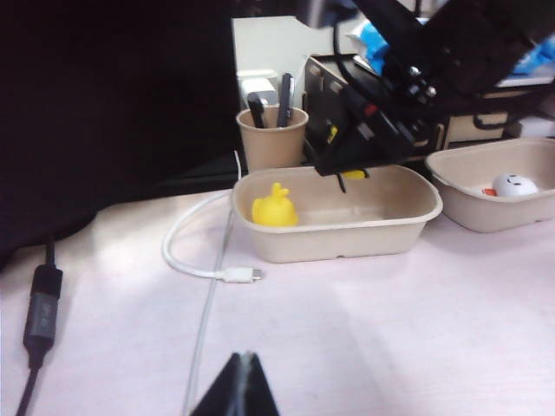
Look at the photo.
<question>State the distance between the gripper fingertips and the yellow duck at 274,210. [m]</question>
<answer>0.246</answer>
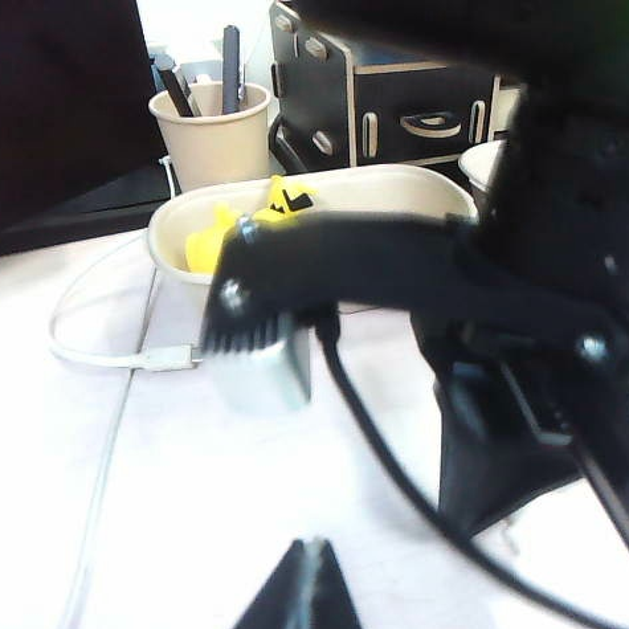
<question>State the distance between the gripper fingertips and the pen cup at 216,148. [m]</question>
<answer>0.315</answer>
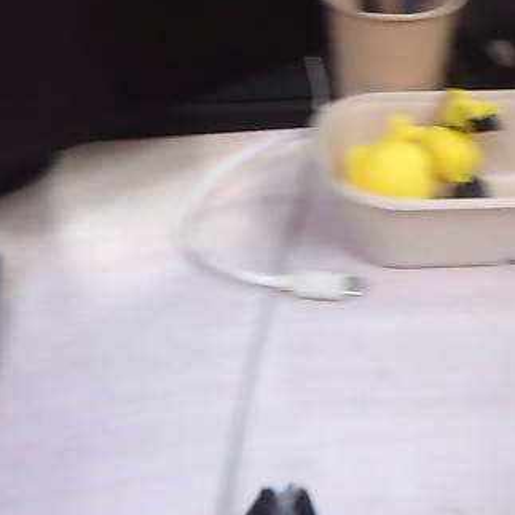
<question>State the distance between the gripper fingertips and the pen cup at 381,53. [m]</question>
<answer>0.311</answer>
